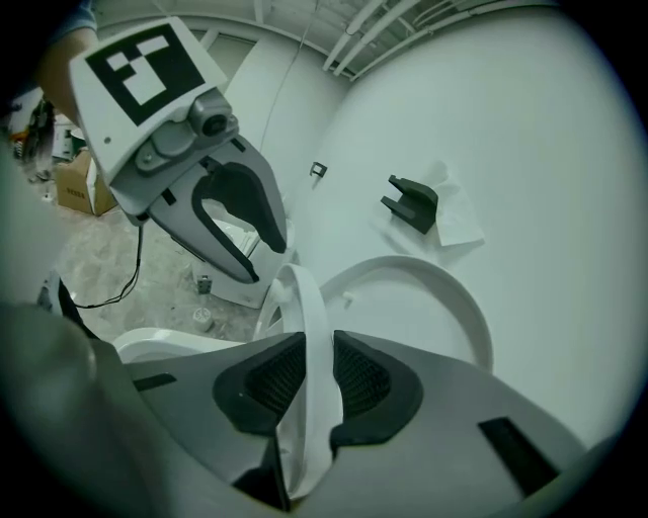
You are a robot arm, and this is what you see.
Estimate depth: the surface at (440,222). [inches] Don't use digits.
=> twelve inches
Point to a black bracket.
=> (410,202)
